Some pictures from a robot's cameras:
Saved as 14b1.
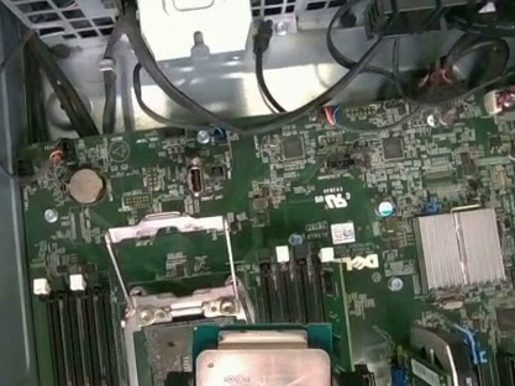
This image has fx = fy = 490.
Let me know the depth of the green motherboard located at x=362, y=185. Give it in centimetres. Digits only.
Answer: 28.9
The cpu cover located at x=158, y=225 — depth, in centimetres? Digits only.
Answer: 28.3
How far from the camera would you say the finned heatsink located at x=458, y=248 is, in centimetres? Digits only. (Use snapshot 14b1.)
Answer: 27.7
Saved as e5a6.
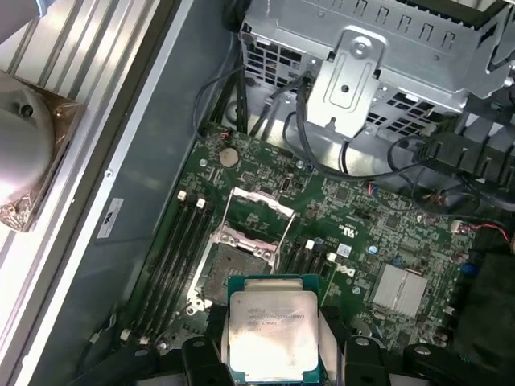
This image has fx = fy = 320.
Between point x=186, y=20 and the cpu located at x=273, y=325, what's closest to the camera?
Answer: cpu located at x=273, y=325
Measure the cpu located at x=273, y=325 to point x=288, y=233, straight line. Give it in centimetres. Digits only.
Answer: 18.0
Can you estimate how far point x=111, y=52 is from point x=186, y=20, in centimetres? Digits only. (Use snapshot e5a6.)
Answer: 22.1
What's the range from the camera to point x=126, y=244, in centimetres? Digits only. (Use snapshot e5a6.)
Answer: 26.9
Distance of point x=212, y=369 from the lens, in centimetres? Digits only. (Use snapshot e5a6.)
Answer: 9.4
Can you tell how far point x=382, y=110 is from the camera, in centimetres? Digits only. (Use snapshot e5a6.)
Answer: 30.5
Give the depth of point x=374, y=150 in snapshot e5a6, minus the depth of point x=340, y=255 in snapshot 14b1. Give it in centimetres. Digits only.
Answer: 6.2
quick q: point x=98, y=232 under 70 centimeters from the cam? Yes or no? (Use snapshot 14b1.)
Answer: yes
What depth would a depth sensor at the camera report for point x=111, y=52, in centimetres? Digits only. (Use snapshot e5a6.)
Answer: 36.8
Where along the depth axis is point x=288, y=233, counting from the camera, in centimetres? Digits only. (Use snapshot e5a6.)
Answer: 32.9
